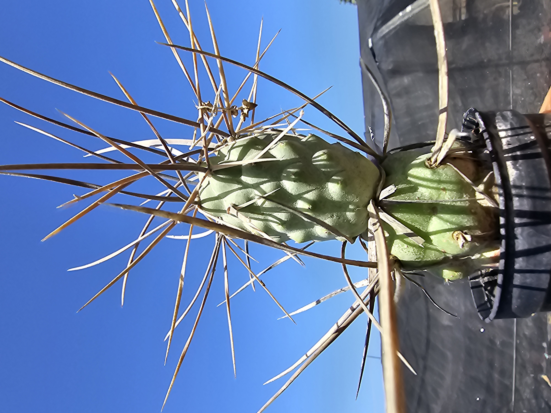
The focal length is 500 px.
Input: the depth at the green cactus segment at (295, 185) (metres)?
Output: 0.162 metres
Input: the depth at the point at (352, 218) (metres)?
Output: 0.169 metres
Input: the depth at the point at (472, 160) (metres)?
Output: 0.177 metres
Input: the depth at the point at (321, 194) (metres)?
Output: 0.164 metres
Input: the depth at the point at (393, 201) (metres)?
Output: 0.169 metres
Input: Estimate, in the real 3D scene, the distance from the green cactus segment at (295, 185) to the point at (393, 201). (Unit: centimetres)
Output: 3.4 centimetres
